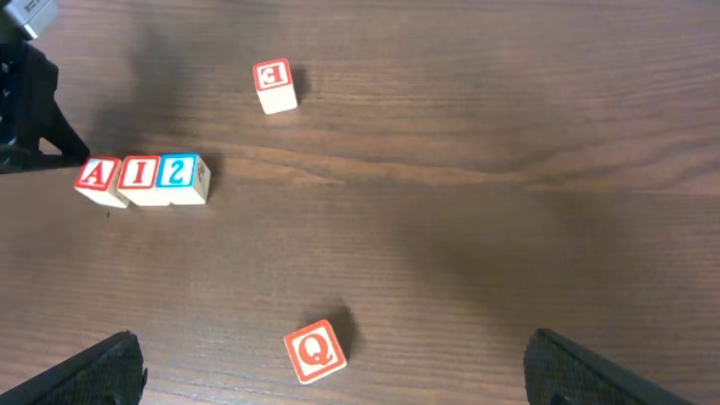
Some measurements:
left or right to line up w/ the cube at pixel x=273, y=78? left
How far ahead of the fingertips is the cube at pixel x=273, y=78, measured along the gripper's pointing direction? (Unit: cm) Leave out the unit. 27.1
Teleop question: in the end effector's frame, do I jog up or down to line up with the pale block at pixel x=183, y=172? down
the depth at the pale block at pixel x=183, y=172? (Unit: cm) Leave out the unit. 29.8
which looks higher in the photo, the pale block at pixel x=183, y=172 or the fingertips the pale block at pixel x=183, y=172
